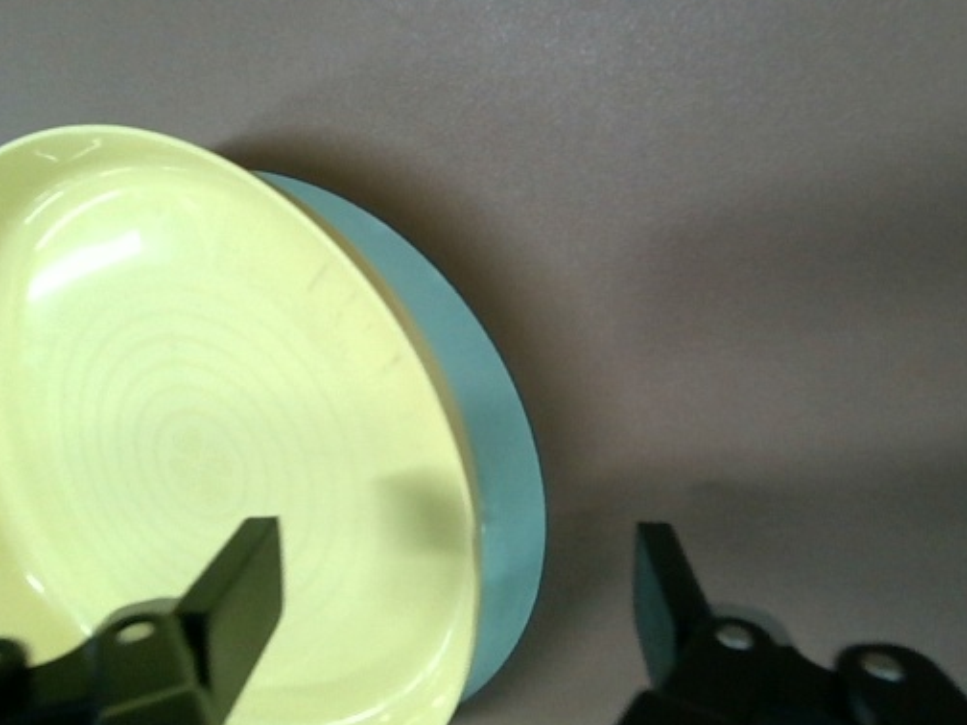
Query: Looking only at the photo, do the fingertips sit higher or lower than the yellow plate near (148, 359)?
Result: Lower.
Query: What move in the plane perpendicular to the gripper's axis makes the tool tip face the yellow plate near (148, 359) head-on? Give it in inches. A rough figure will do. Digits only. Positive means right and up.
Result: -4, 1
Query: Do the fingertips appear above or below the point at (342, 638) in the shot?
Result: Above.
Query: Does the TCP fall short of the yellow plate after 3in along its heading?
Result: No.
